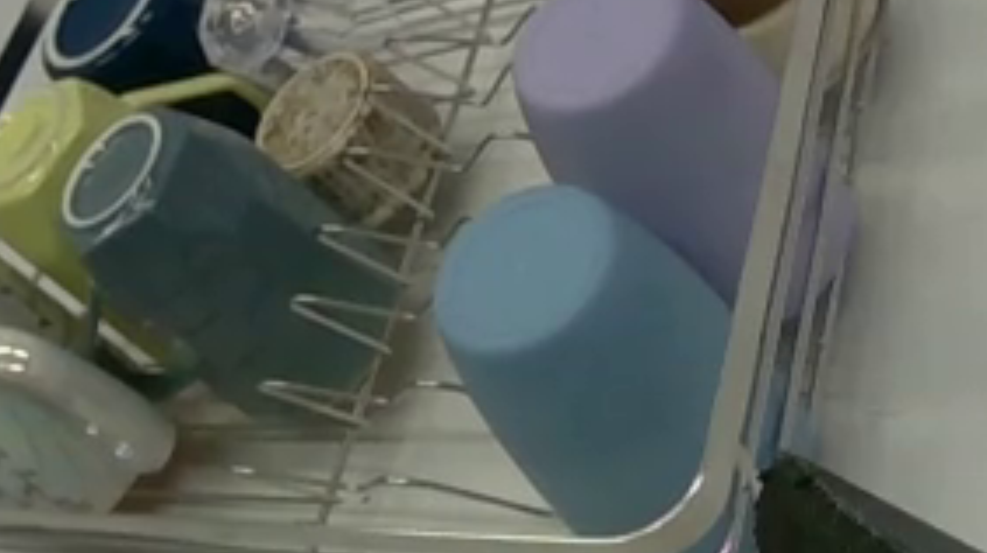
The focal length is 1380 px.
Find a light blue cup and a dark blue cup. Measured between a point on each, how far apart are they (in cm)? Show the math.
Light blue cup: pixel (586, 337), depth ≈ 32.0 cm
Dark blue cup: pixel (127, 22), depth ≈ 58.4 cm
Gap in the image plane ≈ 19.0 cm
Depth gap = 58.4 - 32.0 = 26.4 cm
Straight-line distance = √(gap in the image plane² + depth gap²) = √(19.0² + 26.4²) = 32.5 cm
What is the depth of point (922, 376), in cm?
40.6
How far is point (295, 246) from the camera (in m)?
0.48
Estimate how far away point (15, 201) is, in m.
0.52
